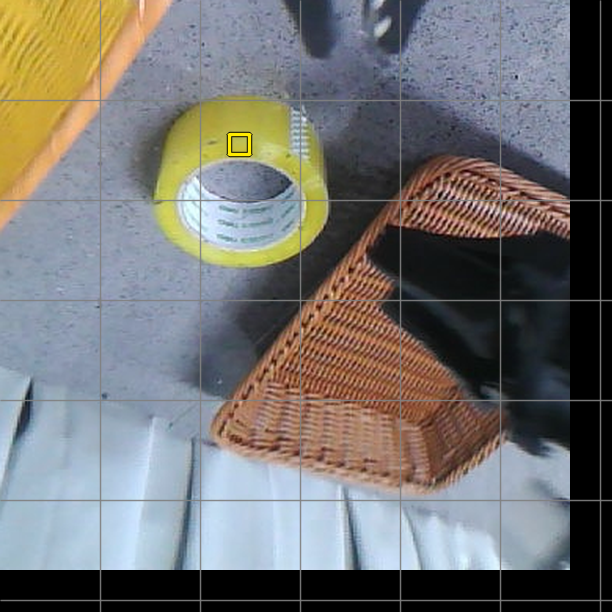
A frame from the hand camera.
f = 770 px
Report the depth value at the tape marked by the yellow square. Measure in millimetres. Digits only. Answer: 466
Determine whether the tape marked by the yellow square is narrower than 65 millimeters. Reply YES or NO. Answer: NO
